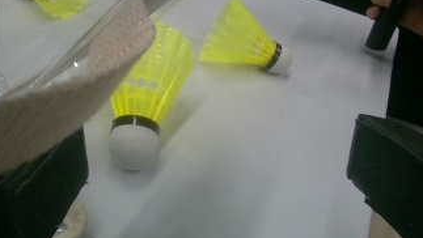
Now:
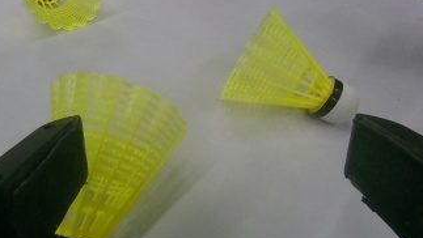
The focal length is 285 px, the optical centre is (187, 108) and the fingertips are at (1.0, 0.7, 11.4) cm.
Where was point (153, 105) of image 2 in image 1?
[180, 41]
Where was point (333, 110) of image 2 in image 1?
[276, 64]
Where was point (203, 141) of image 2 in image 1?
[195, 86]
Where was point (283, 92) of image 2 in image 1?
[243, 53]
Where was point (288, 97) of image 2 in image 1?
[247, 55]
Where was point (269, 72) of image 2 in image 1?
[231, 41]
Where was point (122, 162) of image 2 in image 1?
[166, 74]
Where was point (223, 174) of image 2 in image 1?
[214, 103]
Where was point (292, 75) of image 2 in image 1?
[248, 41]
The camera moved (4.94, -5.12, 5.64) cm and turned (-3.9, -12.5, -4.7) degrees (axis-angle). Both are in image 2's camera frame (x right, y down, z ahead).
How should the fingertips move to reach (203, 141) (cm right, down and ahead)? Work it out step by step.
Same point in image 1: (195, 86)
Lens distortion: small
Corrected for the turn = (195, 86) rotated by (3.9, 12.5, 4.7) degrees = (262, 69)
Shift in y = 69 - 141 = -72 px
Pixels from centre = 69 - 108 = -39 px
Depth = (focal length * move down - pixels from centre * move ahead) / shift = (285 * (-5.12) - (-39) * 5.64) / (-72) = (-1459.2 - (-219.96)) / (-72) = -1239.24 / (-72) = 17.2 cm
Right of the camera = (x - centre x) * depth / focal length = (203 - 187) * 17.2 / 285 = 1.0 cm
Down from the camera = (y - centre y) * depth / focal length = (141 - 108) * 17.2 / 285 = 2.0 cm
Offset = (right, down, depth) - fingertips = (1.0, 2.0, 17.2) - (1.0, 0.7, 11.4) = (0.0, 1.3, 5.8) cm
Is that point where the fingertips would close? no
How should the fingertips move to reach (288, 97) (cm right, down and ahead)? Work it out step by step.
Same point in image 1: (247, 55)
Lens distortion: small
Corrected for the turn = (247, 55) rotated by (3.9, 12.5, 4.7) degrees = (323, 38)
Shift in y = 38 - 97 = -59 px
Pixels from centre = 38 - 108 = -70 px
Depth = (focal length * move down - pixels from centre * move ahead) / shift = (285 * (-5.12) - (-70) * 5.64) / (-59) = (-1459.2 - (-394.8)) / (-59) = -1064.4 / (-59) = 18.0 cm
Right of the camera = (x - centre x) * depth / focal length = (288 - 187) * 18.0 / 285 = 6.4 cm
Down from the camera = (y - centre y) * depth / focal length = (97 - 108) * 18.0 / 285 = -0.7 cm
Offset = (right, down, depth) - fingertips = (6.4, -0.7, 18.0) - (1.0, 0.7, 11.4) = (5.4, -1.4, 6.6) cm
Is that point where the fingertips would close? no
